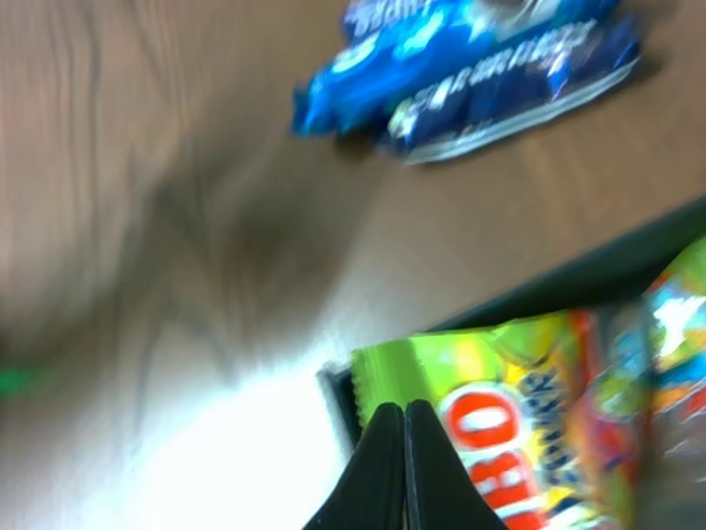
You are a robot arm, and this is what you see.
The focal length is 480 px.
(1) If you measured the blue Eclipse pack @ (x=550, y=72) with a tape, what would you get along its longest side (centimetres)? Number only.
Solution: 13.3
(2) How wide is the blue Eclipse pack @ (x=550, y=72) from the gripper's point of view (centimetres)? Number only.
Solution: 4.1
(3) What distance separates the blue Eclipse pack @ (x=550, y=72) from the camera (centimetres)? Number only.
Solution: 23.8
